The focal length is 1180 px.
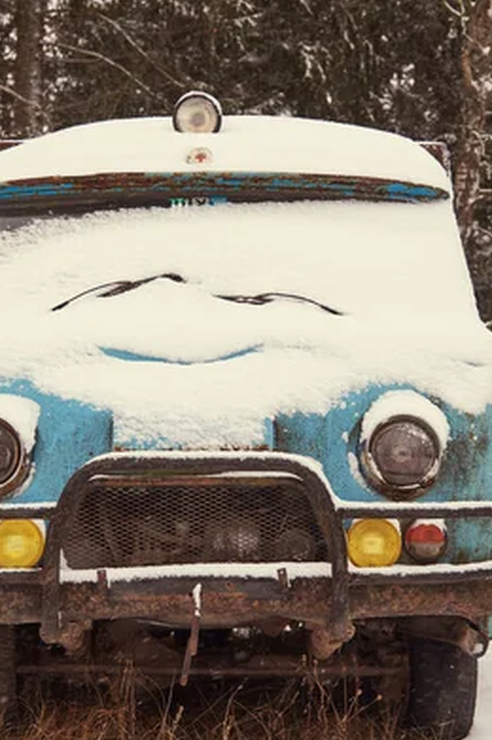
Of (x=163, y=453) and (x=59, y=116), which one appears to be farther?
(x=59, y=116)

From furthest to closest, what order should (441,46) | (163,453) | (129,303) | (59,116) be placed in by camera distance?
(441,46)
(59,116)
(129,303)
(163,453)

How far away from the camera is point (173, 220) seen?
4.59 metres

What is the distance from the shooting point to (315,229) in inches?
180

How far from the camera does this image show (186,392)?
360cm

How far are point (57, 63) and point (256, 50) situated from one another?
3010 millimetres

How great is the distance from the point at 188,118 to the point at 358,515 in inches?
87.3

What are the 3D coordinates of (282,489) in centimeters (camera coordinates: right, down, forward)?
(11, 36, 359)

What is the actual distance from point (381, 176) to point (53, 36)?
986 centimetres

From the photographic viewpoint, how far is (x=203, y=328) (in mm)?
3864

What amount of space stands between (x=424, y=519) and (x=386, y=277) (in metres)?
1.21

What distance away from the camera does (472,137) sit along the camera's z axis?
1272cm

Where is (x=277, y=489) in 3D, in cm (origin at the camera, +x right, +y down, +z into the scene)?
(10, 37, 361)

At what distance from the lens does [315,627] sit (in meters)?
3.55

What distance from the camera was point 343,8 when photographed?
13.4 meters

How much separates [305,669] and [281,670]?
9cm

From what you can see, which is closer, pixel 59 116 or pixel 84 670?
pixel 84 670

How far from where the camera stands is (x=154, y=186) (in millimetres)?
4614

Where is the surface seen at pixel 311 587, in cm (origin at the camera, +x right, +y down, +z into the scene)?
(19, 64, 345)

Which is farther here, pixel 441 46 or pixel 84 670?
pixel 441 46

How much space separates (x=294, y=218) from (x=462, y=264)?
70 centimetres

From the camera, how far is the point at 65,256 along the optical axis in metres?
4.47

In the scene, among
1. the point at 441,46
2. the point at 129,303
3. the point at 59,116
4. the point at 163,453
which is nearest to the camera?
the point at 163,453
